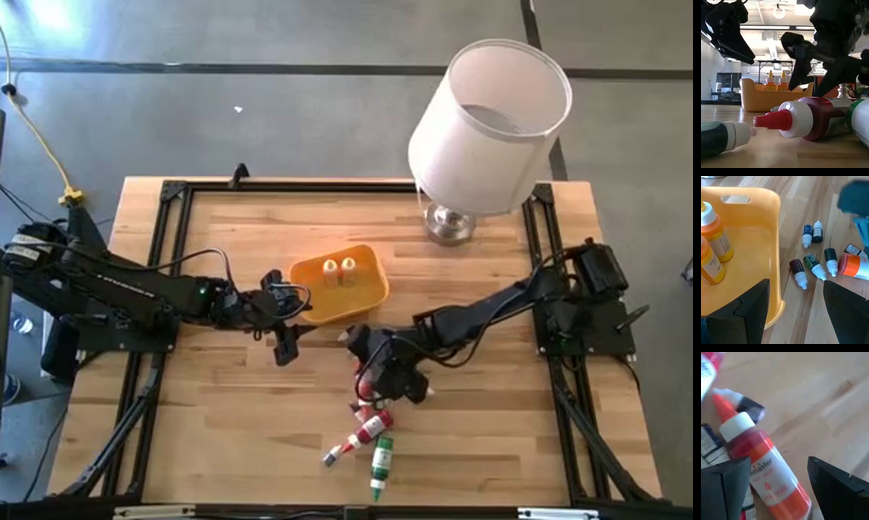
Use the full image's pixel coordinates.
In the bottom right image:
what correction lines the end effector up with the orange-capped bottle near (764, 464)? horizontal and vertical
1.2 centimetres left; 0.4 centimetres down
